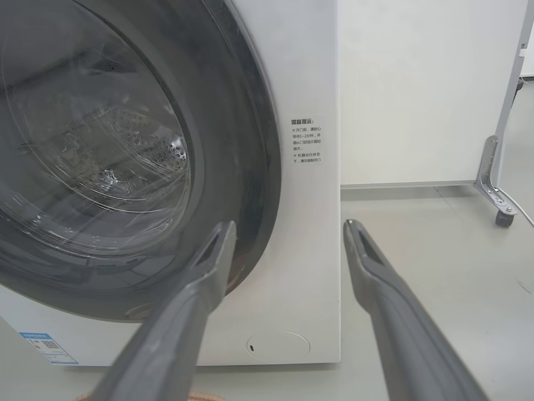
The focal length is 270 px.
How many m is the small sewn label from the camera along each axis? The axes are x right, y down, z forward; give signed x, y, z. (0.008, -0.092, 0.280)
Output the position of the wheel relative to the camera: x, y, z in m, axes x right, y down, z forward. (0.620, -0.005, 0.803)
